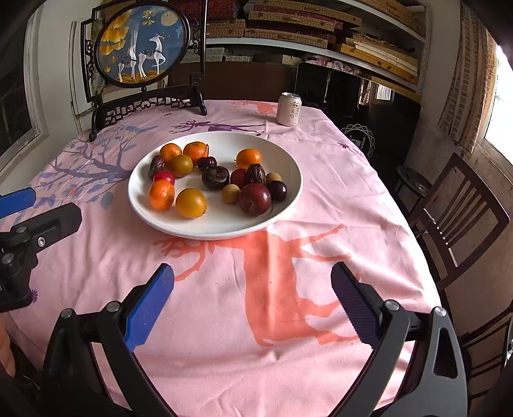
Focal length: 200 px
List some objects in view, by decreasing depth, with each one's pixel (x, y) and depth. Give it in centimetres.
1. black round stool: [414, 181]; 97.6 cm
2. white beverage can: [289, 105]; 47.3 cm
3. small orange: [246, 157]; 30.5 cm
4. small orange: [195, 150]; 30.2 cm
5. small orange: [168, 151]; 29.1 cm
6. small tan round fruit: [271, 176]; 27.9 cm
7. red cherry tomato: [167, 176]; 25.9 cm
8. small tan round fruit: [230, 193]; 25.4 cm
9. white plate: [221, 220]; 24.2 cm
10. small orange: [162, 192]; 23.0 cm
11. small tan round fruit: [190, 203]; 22.1 cm

